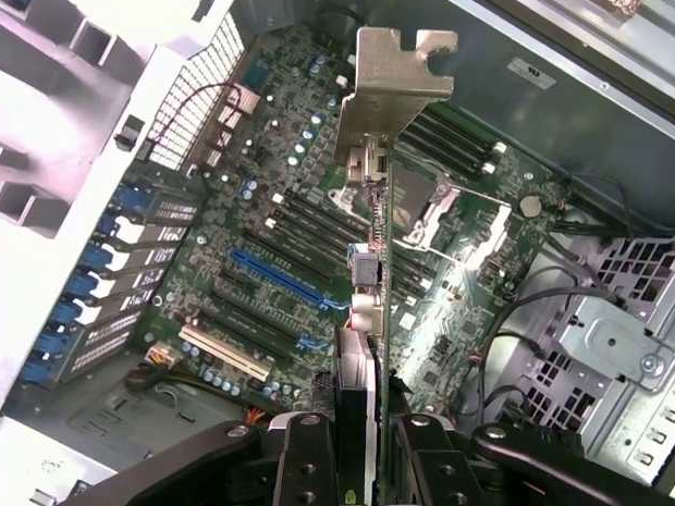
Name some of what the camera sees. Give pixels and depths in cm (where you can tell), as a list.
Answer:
- motherboard [261,241]: 37.9 cm
- gpu [367,270]

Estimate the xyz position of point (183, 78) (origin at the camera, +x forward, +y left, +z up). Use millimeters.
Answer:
(243, 88, 99)

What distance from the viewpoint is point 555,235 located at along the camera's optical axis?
0.41 m

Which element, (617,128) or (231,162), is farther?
(231,162)

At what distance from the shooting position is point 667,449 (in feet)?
1.04

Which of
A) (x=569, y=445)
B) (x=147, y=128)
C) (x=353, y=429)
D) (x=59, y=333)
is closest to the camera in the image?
(x=353, y=429)

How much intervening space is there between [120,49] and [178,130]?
12.4 centimetres

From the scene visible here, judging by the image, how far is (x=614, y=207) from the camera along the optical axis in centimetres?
39.0

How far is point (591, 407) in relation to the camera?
0.32m

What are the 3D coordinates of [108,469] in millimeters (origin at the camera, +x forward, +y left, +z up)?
(241, 131, -124)

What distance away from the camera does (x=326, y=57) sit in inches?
14.84

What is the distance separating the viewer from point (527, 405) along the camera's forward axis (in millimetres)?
392

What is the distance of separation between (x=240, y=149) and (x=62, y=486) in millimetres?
271

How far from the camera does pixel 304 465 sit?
0.09 meters

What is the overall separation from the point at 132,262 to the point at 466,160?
28.6cm

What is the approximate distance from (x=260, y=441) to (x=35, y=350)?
0.24m

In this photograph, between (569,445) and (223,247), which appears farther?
(223,247)

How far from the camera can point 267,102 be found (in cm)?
37.7
